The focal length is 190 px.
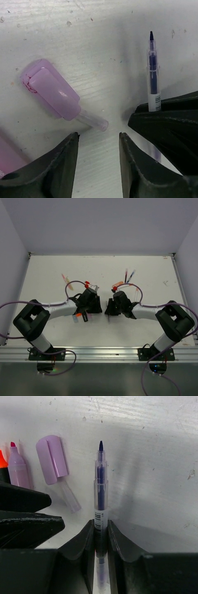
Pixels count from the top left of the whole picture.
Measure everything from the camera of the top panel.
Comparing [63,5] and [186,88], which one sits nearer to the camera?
[63,5]

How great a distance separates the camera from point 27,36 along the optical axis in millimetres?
131

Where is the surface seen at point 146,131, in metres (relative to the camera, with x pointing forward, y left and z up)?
(0.158, -0.040, -0.028)

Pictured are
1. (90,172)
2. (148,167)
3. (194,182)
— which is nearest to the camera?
(194,182)

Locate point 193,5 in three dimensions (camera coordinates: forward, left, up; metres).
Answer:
(0.175, -0.088, 0.088)

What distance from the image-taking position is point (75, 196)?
18.2 cm

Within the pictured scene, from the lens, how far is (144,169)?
79 millimetres

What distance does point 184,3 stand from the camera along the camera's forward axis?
0.560 ft

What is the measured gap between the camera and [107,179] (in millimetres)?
192

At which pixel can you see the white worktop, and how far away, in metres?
(99, 23), 0.147 metres

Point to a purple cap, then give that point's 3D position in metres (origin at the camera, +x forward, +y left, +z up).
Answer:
[49, 90], at (0.130, 0.033, 0.006)

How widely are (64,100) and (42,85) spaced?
1.9 centimetres

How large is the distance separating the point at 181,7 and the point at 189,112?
0.337 ft

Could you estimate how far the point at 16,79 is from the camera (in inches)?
5.34

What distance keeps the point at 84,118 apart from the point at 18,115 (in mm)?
51

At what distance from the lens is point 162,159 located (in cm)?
21.6

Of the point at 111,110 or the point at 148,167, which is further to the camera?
the point at 111,110

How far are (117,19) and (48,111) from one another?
8.9 cm

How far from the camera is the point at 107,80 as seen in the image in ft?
0.531
